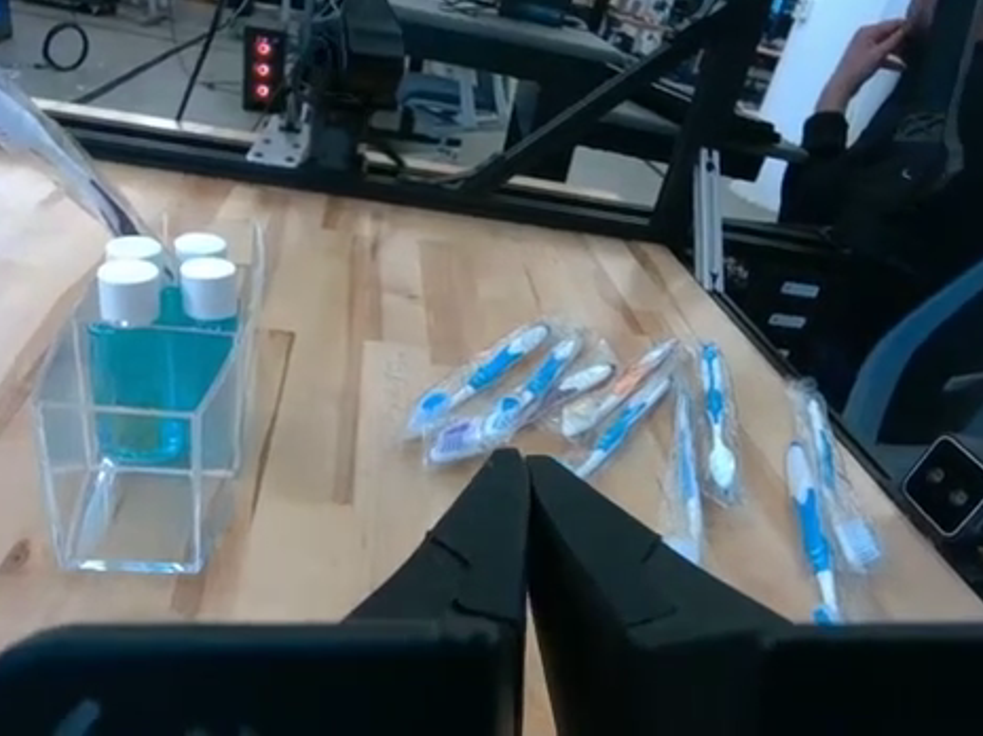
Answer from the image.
Where do I need to move, side to side and up and down, to be pointing at the white cap at x=127, y=278 in centimetres? Reply in plain English.

Needs 12.8 cm to the left and 0.2 cm up to point at the white cap at x=127, y=278.

What is the current distance between the fingertips and the toothbrush at x=650, y=396 in centimetres? Reply in plain English.

approx 34.5 cm

how far till the fingertips are even with the white cap at x=127, y=278
Report lengths in centimetres. Reply in plain English.

Roughly 13.9 cm.

